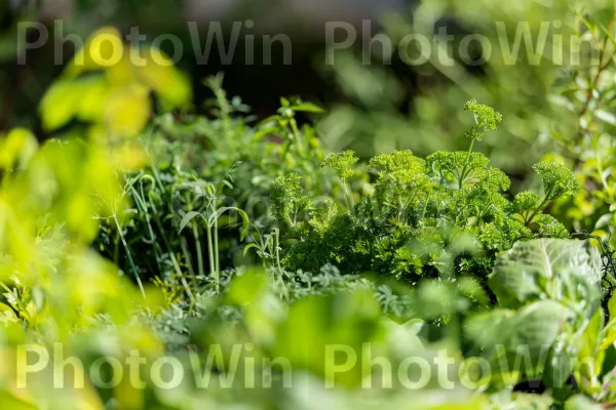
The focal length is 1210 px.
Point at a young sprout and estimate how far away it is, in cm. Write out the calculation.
Pixel: (478, 130)
Opposite edges: (460, 189), (487, 106)
Span in the image = √((487 - 460)² + (189 - 106)²) = 87 px
True span ≈ 9.1 cm
Distance from the camera = focal length · true span / span in the image = 1210 · 9.1 / 87 = 126.6 cm
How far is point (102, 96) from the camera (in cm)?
104.9
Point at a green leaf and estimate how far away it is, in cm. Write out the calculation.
Pixel: (547, 273)
Opposite edges: (490, 277), (600, 270)
Span in the image = √((600 - 490)² + (277 - 270)²) = 110 px
True span ≈ 10.2 cm
Distance from the camera = focal length · true span / span in the image = 1210 · 10.2 / 110 = 112.2 cm
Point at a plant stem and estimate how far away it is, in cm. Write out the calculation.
Pixel: (129, 255)
Opposite edges: (114, 213), (145, 297)
Span in the image = √((145 - 114)² + (297 - 213)²) = 90 px
True span ≈ 9.8 cm
Distance from the camera = focal length · true span / span in the image = 1210 · 9.8 / 90 = 131.8 cm
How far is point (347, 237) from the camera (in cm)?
122.9
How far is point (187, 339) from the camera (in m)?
1.09
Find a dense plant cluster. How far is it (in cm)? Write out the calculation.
Pixel: (418, 211)
Opposite edges: (280, 221), (576, 191)
Span in the image = √((576 - 280)² + (221 - 191)²) = 298 px
True span ≈ 30.4 cm
Distance from the camera = focal length · true span / span in the image = 1210 · 30.4 / 298 = 123.4 cm
